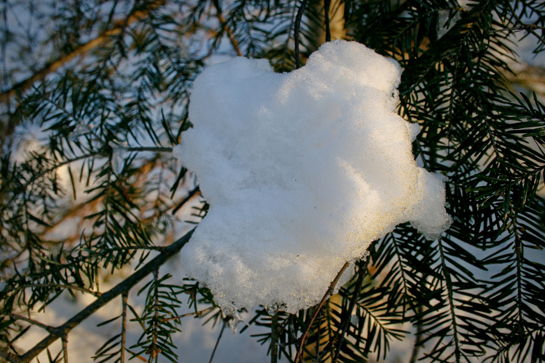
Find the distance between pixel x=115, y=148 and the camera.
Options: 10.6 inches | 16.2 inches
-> 10.6 inches
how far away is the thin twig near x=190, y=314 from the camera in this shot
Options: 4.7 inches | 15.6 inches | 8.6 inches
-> 8.6 inches
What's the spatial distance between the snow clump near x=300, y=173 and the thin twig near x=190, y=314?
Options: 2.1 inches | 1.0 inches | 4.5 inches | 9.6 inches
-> 4.5 inches
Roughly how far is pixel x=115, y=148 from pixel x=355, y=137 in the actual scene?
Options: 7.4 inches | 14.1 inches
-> 7.4 inches
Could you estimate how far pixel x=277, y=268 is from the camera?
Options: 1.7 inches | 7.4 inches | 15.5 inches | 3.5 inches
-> 7.4 inches
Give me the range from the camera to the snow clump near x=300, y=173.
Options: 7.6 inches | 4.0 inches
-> 7.6 inches
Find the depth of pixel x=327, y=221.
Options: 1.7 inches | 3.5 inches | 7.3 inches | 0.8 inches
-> 7.3 inches
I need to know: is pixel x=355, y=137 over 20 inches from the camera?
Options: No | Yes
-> No
